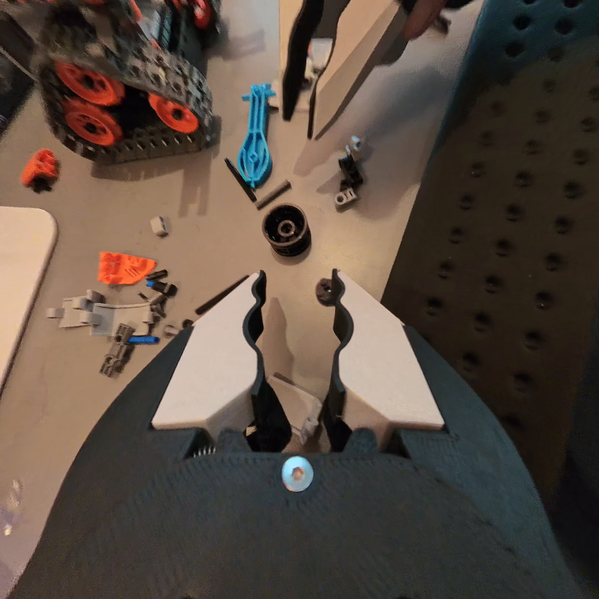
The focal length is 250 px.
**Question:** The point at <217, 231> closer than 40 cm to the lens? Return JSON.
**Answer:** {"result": true}

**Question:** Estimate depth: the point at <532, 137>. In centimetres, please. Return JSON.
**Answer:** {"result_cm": 14.5}

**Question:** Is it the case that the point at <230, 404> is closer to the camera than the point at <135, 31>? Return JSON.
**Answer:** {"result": true}

